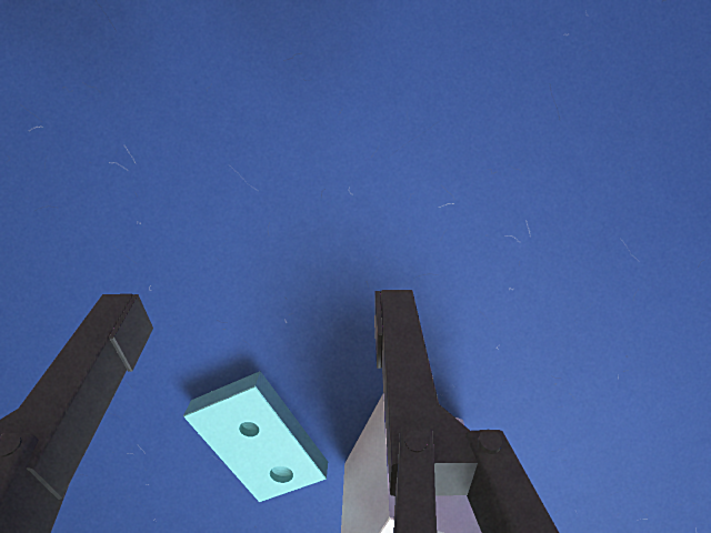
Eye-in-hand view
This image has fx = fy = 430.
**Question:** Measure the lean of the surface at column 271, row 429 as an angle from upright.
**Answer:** around 90 degrees

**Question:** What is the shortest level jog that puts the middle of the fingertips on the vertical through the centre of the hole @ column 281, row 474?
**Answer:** around 0.15 m

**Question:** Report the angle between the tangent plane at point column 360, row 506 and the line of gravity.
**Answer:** around 0 degrees

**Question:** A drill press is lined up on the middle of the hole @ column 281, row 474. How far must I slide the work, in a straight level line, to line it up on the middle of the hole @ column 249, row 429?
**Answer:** around 0.04 m

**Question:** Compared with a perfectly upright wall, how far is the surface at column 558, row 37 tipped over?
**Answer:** around 90 degrees

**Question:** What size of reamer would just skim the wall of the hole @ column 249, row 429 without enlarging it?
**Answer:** around 0.01 m

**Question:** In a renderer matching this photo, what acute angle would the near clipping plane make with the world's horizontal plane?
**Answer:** around 25 degrees

